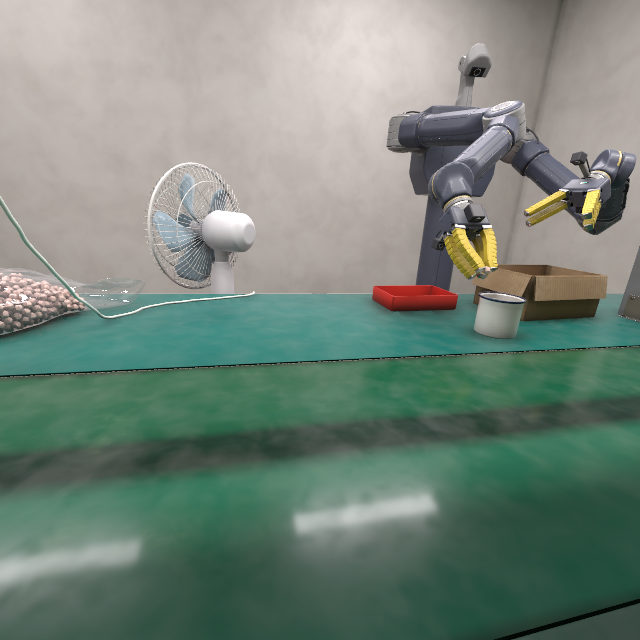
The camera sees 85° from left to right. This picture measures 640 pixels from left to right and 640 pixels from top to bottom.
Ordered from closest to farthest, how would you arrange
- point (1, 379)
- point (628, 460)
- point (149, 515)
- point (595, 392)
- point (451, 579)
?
point (451, 579) < point (149, 515) < point (628, 460) < point (1, 379) < point (595, 392)

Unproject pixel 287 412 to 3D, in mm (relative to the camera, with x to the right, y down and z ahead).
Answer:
(-39, 110, 413)

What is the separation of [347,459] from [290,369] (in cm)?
20.6

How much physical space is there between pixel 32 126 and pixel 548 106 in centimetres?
407.6

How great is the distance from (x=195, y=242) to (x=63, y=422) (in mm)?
730

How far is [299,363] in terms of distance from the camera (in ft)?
1.788

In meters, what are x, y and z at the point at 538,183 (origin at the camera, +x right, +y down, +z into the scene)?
(0.827, -0.517, 1.318)

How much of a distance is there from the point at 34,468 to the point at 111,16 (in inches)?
122.64

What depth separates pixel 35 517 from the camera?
0.260 meters

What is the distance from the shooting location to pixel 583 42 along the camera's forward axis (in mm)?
2762

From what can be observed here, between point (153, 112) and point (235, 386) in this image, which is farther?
point (153, 112)

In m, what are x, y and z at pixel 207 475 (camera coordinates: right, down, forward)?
(-0.100, 0.138, 0.310)

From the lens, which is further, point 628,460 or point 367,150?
point 367,150

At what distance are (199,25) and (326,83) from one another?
95.4 centimetres

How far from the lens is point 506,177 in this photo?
329.9 centimetres

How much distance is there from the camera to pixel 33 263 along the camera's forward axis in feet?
8.571

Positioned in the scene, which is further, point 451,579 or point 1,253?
point 1,253

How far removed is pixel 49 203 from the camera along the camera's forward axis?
8.273ft

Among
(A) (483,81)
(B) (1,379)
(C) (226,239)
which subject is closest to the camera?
(B) (1,379)

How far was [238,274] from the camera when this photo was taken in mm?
2991

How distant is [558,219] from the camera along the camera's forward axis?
9.848 ft

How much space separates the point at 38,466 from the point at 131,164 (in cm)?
283.2

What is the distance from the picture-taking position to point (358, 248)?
3171 millimetres
